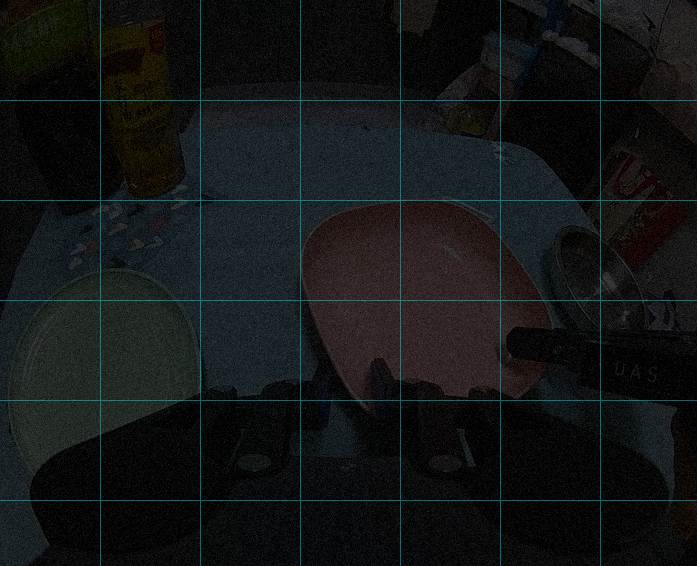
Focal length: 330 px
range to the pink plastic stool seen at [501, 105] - 927 millimetres
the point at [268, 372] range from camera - 166 millimetres
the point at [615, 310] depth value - 228 millimetres
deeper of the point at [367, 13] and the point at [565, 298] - The point at [367, 13]
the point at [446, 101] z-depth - 1186 millimetres
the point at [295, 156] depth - 272 millimetres
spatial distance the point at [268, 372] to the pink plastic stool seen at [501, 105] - 1189 millimetres
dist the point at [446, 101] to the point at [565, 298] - 1303 millimetres
